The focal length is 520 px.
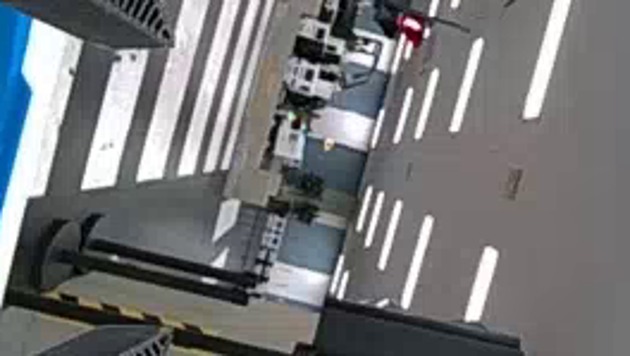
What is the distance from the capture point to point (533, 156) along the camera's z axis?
3950 mm

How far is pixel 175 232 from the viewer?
458.6cm

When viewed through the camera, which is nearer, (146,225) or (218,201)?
(146,225)

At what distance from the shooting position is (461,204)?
17.706ft

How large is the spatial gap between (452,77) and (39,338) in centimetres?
627.4

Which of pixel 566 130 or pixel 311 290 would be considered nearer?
pixel 566 130

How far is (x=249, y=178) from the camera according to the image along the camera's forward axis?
7253 millimetres

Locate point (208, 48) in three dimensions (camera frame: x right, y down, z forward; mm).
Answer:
(-816, -1003, 4108)

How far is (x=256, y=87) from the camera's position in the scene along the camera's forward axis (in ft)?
22.910

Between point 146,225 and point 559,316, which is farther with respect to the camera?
point 146,225

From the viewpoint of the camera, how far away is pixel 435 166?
6895 millimetres

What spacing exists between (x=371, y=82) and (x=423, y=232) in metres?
6.401

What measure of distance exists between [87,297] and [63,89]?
3.265 ft

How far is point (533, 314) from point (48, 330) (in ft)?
9.175

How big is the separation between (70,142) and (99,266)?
1.795 ft

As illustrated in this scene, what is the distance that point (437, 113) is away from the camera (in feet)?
24.915

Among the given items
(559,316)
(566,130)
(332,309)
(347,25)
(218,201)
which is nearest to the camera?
(332,309)

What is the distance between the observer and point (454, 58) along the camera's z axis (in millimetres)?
7488

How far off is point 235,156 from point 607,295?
5058mm

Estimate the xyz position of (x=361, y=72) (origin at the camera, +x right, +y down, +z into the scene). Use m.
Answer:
(1.112, -2.465, 12.123)

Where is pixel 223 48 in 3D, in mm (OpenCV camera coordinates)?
(-788, -1121, 4584)

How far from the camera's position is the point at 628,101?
9.386 ft

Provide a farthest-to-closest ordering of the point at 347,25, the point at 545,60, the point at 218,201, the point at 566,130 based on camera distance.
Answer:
the point at 347,25
the point at 218,201
the point at 545,60
the point at 566,130
